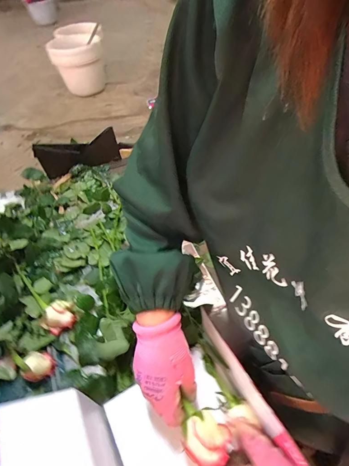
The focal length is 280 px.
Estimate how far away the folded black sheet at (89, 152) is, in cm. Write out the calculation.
Edge pixels: (41, 166), (133, 144)
Real size ≈ 30.3 cm
Apparent size = √((133 - 41)² + (166 - 144)²) = 95 px
Distance = focal length × real size / apparent size = 280 × 30.3 / 95 = 89.3 cm
